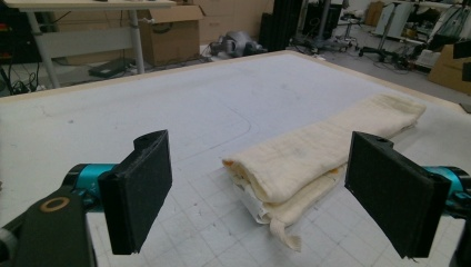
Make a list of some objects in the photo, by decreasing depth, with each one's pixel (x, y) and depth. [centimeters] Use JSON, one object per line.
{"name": "brown cardboard box", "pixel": [374, 10], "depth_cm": 403.6}
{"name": "office chair", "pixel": [346, 38], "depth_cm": 375.3}
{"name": "brown cardboard box", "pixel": [447, 71], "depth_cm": 247.2}
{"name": "brown cardboard box", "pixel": [174, 36], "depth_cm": 231.4}
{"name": "white table", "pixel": [51, 46], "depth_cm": 148.6}
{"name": "white table", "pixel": [210, 112], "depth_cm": 33.7}
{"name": "folded cream towel", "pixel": [288, 172], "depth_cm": 22.0}

